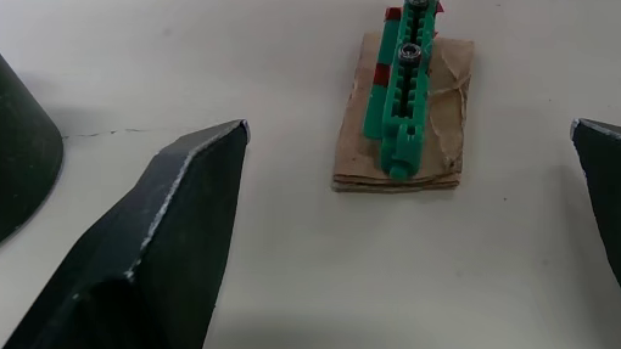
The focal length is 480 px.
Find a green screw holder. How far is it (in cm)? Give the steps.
Position in the image: (396, 112)
Endpoints: (374, 80), (428, 88)
Size in pixels = √((428 - 374)² + (88 - 80)²) = 55 px
True size ≈ 1.2 cm
Depth = focal length · true size / size in pixels = 480 · 1.2 / 55 = 10.5 cm
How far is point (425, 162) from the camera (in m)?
0.098
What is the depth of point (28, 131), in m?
0.097
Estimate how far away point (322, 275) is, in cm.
8.8
